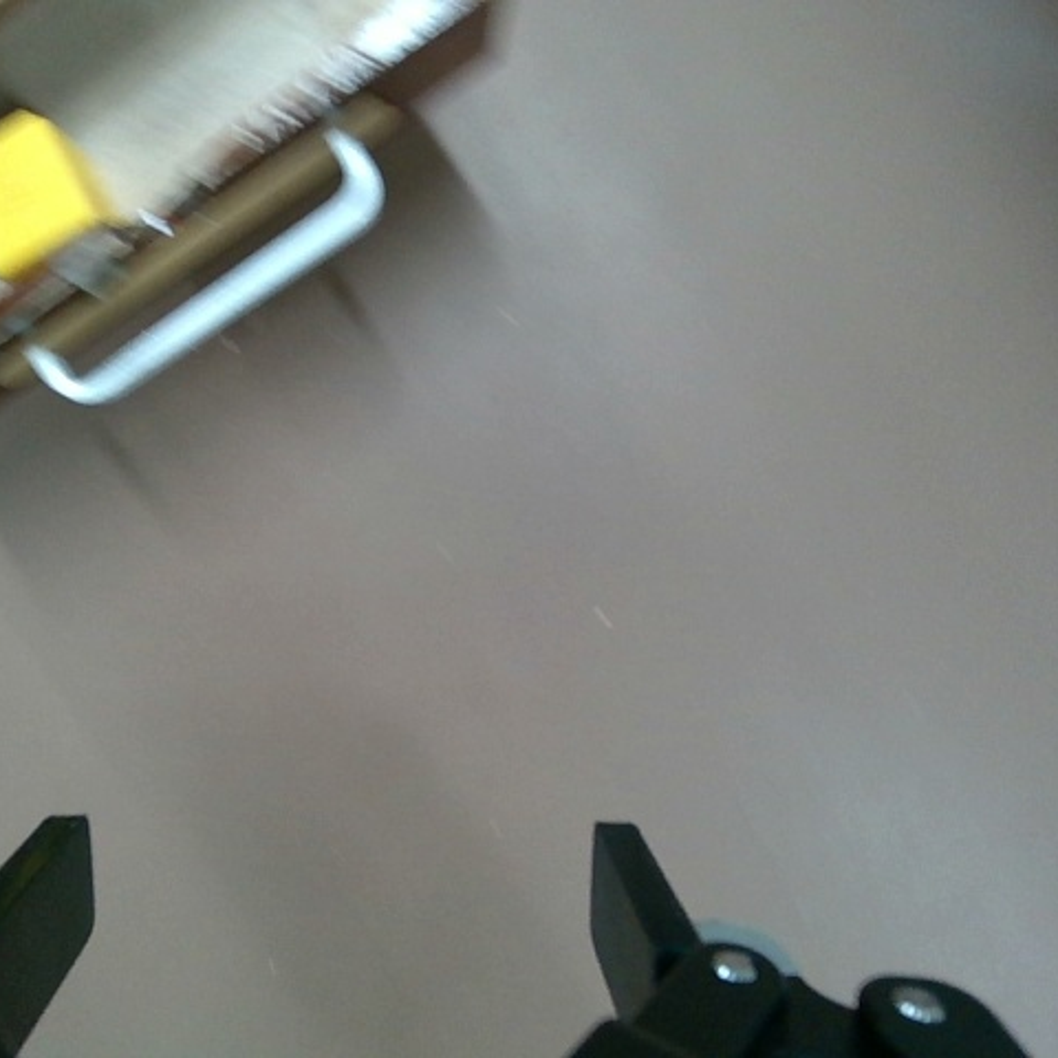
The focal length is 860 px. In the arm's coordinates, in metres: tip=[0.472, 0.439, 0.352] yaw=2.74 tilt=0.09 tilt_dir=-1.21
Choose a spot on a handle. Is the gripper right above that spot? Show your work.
Handle: pixel (340, 221)
Spot straight below the gripper: (420, 600)
Error right in the picture ≈ -0.026 m
Error up in the picture ≈ 0.182 m
Picture right, in the arm's axes = (cos(yaw), sin(yaw)) = (cos(2.74), sin(2.74)) = (-0.920, 0.391)
Picture up, in the arm's axes = (-sin(yaw), cos(yaw)) = (-0.391, -0.920)
Move = error right × picture right + error up × picture up = -0.026 × (-0.920, 0.391) + 0.182 × (-0.391, -0.920) = (-0.047, -0.178) m
New position = tip + move = (0.472, 0.439) + (-0.047, -0.178) = (0.425, 0.261) m
Distance to move = √((-0.047)² + (-0.178)²) = 0.184 m
Lined up (within 0.02 m)? 0.184 ≥ 0.02, so no
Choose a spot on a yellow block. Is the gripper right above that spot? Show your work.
Yellow block: pixel (20, 192)
Spot straight below the gripper: (420, 600)
Error right in the picture ≈ -0.158 m
Error up in the picture ≈ 0.193 m
Picture right, in the arm's axes = (cos(yaw), sin(yaw)) = (cos(2.74), sin(2.74)) = (-0.920, 0.391)
Picture up, in the arm's axes = (-sin(yaw), cos(yaw)) = (-0.391, -0.920)
Move = error right × picture right + error up × picture up = -0.158 × (-0.920, 0.391) + 0.193 × (-0.391, -0.920) = (0.070, -0.239) m
New position = tip + move = (0.472, 0.439) + (0.070, -0.239) = (0.542, 0.200) m
Distance to move = √(0.070² + (-0.239)²) = 0.249 m
Lined up (within 0.02 m)? 0.249 ≥ 0.02, so no
